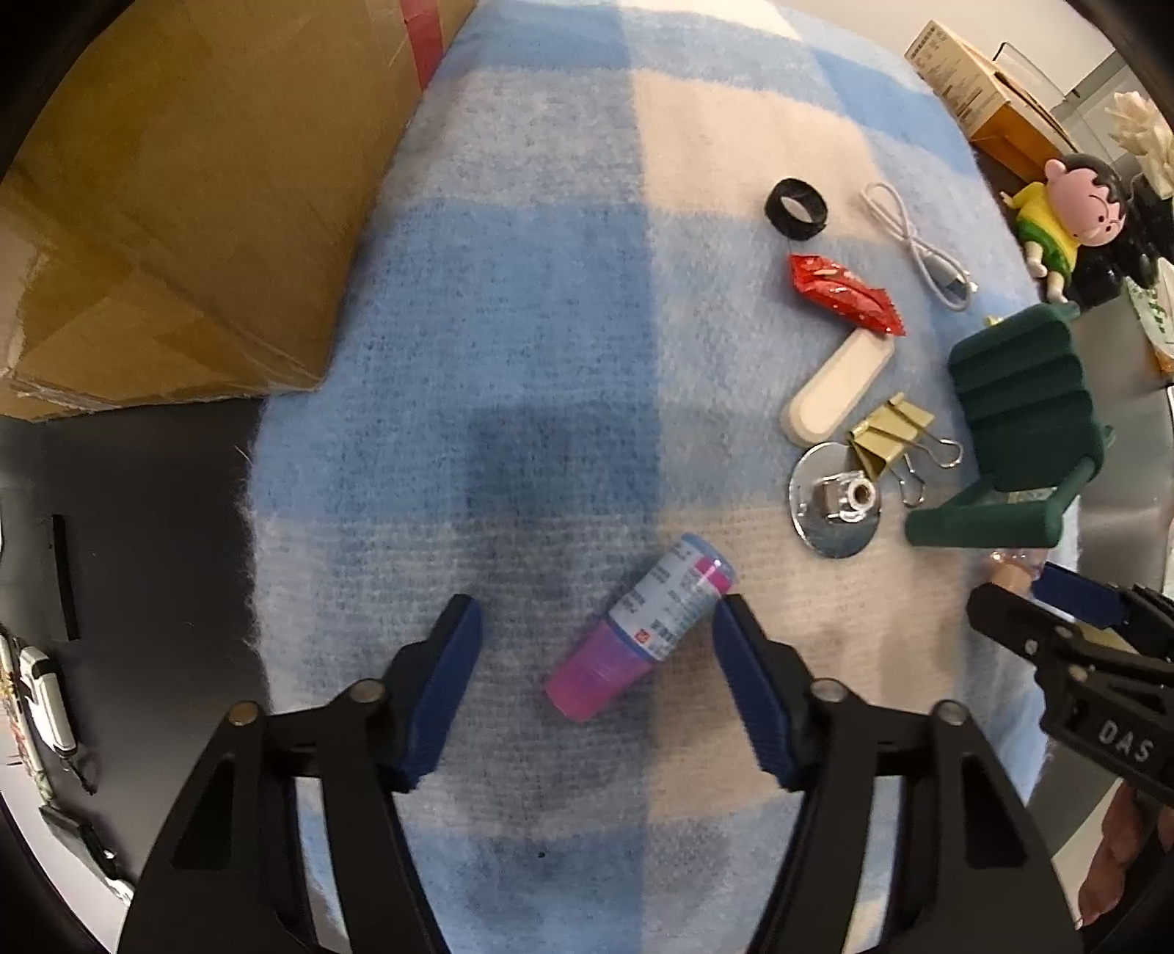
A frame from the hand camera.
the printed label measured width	1.7 centimeters
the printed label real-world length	2.7 centimeters
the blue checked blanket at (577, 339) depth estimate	12.8 centimeters
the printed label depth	10.7 centimeters
